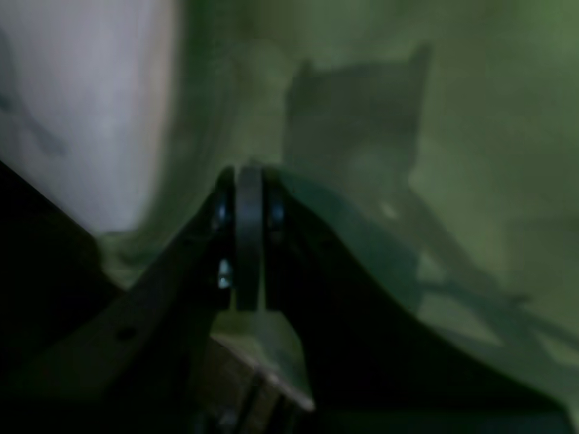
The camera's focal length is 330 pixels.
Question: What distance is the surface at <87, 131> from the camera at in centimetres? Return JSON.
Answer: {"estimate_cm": 19.6}

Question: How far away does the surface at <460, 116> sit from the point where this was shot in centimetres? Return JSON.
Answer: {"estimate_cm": 12.0}

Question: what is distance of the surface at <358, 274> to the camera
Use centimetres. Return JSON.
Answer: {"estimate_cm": 7.4}

